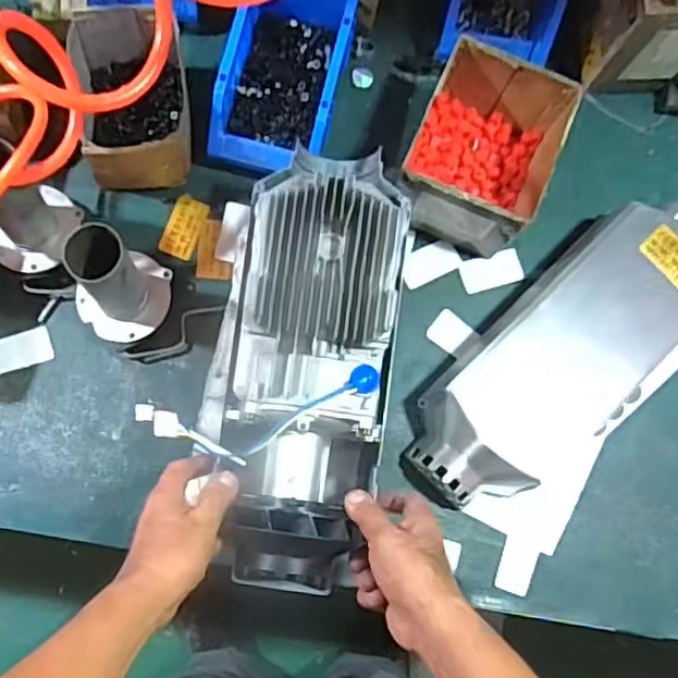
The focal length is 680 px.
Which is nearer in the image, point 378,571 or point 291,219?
point 378,571

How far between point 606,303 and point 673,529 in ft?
0.83

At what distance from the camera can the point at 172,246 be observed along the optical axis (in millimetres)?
739

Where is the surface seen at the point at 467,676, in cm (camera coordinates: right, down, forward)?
(8.3, 22.3, 43.4)

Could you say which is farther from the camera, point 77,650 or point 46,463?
point 46,463

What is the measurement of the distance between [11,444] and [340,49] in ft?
1.69

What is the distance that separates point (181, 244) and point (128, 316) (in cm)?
10.4

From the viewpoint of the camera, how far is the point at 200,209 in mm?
750

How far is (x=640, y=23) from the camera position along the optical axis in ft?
2.38

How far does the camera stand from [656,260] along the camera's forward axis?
0.71m

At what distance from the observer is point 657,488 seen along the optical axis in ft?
2.45

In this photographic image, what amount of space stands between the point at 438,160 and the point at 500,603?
1.526 ft

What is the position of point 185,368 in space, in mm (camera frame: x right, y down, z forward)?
(-166, 35, 712)

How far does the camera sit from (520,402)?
0.70 m

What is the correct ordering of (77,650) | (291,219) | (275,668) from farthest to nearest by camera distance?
1. (275,668)
2. (291,219)
3. (77,650)

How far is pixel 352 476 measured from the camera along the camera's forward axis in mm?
630

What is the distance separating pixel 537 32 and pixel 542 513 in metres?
0.51

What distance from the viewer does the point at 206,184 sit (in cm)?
76.1

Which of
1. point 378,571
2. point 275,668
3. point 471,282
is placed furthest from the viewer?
point 275,668

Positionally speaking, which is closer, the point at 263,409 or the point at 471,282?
the point at 263,409

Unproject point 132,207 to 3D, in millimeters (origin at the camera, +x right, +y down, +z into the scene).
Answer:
(-228, -137, 744)

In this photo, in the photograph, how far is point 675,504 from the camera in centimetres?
74.5

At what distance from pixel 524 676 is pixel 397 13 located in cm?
69.1
